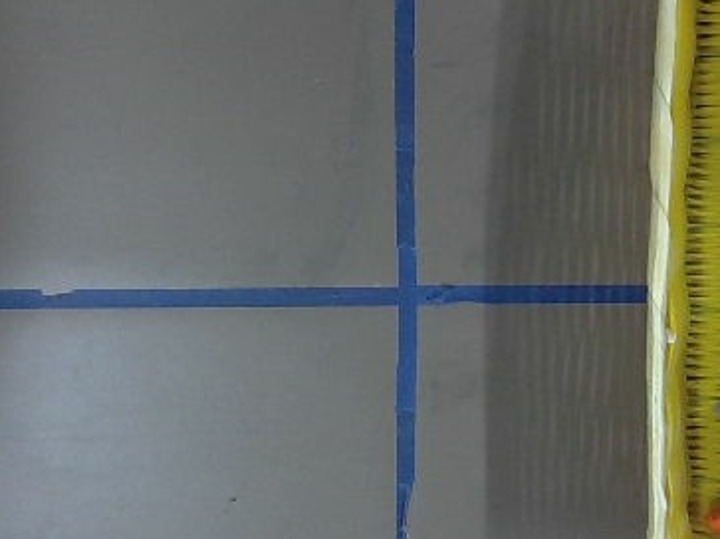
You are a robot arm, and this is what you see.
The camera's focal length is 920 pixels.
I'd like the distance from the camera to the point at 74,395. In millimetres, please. 492 mm.
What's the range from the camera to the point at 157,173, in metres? 0.478 m.
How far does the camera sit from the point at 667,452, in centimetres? 42.3 cm.
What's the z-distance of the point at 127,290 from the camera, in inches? 19.1 in.
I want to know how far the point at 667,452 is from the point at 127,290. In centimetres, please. 28.1 cm.
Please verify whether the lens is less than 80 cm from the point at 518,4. Yes.
